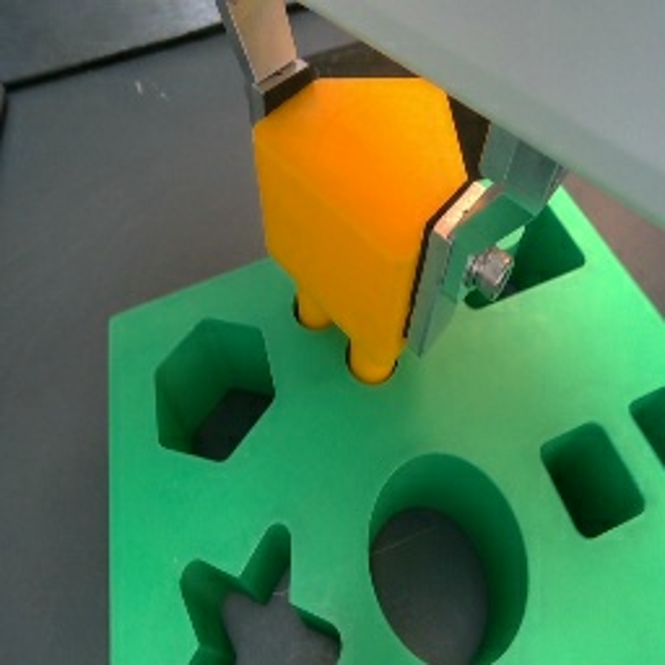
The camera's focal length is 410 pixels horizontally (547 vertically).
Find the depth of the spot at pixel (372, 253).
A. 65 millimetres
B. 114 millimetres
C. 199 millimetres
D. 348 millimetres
B.
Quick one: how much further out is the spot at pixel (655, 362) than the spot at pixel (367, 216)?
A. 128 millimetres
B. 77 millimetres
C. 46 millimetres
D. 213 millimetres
C.
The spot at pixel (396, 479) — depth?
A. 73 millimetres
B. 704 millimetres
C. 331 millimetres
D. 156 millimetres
D.
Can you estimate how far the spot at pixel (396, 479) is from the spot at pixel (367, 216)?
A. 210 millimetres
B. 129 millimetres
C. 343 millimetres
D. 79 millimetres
D.
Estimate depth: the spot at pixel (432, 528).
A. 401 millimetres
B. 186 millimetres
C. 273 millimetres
B.
